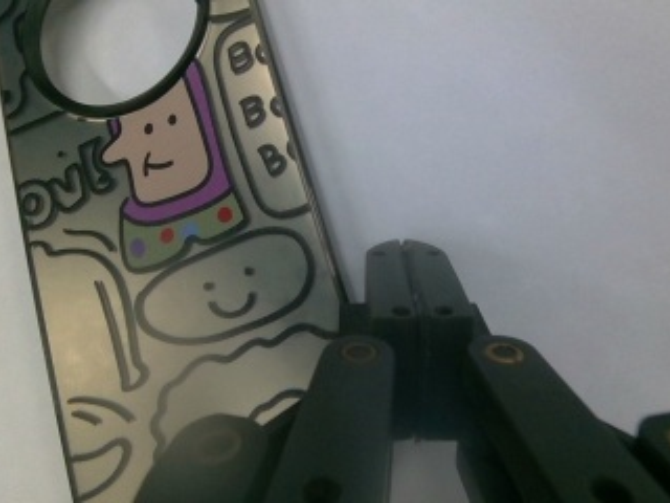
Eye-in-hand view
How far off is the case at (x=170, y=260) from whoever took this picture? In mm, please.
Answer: about 109 mm
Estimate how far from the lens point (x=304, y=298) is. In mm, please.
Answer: about 100 mm
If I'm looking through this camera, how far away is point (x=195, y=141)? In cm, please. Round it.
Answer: about 11 cm
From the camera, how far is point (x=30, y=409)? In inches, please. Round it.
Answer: about 5 in
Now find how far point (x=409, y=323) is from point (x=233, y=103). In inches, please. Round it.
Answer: about 3 in
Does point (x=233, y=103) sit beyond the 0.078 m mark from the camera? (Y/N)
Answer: Y
